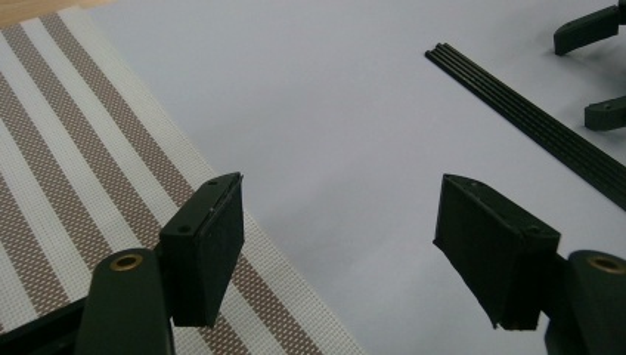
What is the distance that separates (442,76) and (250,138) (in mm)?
150

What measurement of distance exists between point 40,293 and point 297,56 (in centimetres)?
19.3

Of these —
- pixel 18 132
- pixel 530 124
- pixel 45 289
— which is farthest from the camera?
pixel 530 124

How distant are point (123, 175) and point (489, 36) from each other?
295 mm

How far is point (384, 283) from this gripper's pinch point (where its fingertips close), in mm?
66

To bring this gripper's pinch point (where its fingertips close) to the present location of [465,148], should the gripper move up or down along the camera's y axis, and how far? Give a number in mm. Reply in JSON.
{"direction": "up", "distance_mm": 24}

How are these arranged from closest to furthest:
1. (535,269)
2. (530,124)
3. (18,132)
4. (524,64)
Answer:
(535,269)
(18,132)
(530,124)
(524,64)

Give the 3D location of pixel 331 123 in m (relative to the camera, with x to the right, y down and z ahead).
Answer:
(0.012, -0.033, 0.199)

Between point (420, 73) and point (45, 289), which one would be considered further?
point (420, 73)

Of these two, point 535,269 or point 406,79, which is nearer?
point 535,269

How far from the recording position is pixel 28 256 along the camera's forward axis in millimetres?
140

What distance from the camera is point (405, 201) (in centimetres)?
17.8

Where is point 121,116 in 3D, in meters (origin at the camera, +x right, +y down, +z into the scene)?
(-0.109, -0.035, 0.183)

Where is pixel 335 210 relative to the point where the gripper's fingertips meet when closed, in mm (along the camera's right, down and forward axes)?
(2, 11, 57)

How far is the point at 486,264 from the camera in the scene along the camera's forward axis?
77 millimetres

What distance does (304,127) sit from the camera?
0.20m

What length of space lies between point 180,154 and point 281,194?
0.06 m

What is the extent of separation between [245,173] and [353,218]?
0.206 feet

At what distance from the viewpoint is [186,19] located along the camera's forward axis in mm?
230

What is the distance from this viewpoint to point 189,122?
18.6cm

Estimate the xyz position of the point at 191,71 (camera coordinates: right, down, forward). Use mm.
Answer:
(-78, -68, 206)

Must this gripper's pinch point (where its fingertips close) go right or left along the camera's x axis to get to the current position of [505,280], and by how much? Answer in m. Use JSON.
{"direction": "right", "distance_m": 0.032}

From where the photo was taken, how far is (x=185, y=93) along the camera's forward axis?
19.6cm

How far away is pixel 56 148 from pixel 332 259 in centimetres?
15.6

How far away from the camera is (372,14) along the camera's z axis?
26.2cm

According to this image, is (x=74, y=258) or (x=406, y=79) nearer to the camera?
(x=74, y=258)

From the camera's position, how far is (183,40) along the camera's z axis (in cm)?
22.0
